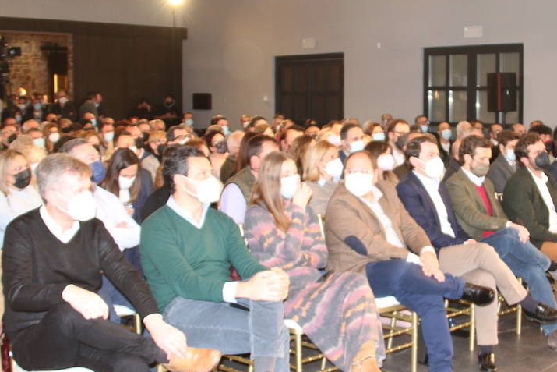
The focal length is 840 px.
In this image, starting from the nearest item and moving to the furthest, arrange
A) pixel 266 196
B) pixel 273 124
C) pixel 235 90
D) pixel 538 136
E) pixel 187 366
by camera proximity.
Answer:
pixel 187 366
pixel 266 196
pixel 538 136
pixel 273 124
pixel 235 90

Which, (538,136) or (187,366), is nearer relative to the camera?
(187,366)

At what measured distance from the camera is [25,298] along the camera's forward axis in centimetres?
317

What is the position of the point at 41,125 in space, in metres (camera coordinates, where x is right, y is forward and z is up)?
(-2.73, 10.19, 0.70)

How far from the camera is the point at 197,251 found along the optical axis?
12.1ft

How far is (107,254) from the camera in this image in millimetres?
3412

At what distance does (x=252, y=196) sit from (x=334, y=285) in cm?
58

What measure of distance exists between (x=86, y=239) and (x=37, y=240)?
188 mm

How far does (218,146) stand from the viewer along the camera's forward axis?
7182 mm

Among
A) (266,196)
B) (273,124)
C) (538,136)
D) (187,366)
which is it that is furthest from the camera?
(273,124)

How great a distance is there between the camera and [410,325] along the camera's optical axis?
15.3ft

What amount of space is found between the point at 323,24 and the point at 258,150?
1023cm

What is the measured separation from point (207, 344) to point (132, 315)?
3.71 feet

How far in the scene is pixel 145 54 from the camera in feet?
57.5

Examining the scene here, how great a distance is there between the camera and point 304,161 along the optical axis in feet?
15.3

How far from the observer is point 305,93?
15167 millimetres

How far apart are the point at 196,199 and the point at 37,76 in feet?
47.8

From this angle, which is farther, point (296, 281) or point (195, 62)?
point (195, 62)

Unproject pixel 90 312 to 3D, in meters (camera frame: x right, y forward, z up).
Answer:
(-0.67, 3.16, -0.46)

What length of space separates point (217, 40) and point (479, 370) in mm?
13296

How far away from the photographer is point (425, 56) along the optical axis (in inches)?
513

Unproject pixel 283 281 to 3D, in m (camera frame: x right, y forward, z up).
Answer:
(0.02, 3.43, -0.39)

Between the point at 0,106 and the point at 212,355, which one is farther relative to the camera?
the point at 0,106
